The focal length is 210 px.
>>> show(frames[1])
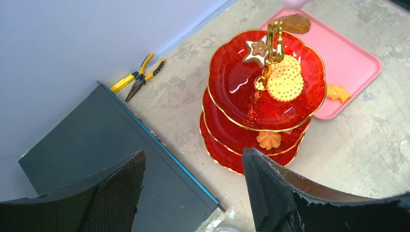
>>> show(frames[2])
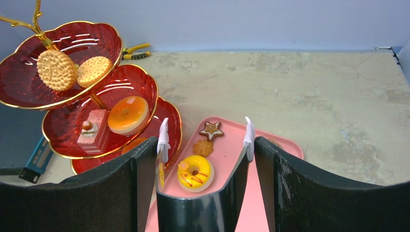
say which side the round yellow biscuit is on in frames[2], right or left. left
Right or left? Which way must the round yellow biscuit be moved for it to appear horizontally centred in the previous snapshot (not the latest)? left
